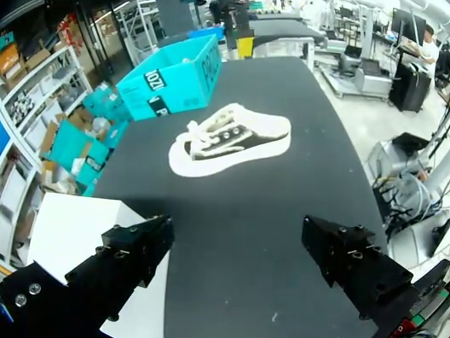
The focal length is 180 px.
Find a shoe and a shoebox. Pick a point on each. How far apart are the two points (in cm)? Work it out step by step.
Shoe: pixel (236, 136), depth ~ 31.4 cm
Shoebox: pixel (175, 78), depth ~ 45.3 cm
Offset in the image plane ~ 25.0 cm
Depth offset = 45.3 - 31.4 = 13.9 cm
Distance = sqrt(offset in the image plane**2 + depth offset**2) = sqrt(25.0**2 + 13.9**2) = 28.6 cm
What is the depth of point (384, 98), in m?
1.549
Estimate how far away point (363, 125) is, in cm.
137.8
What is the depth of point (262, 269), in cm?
23.4
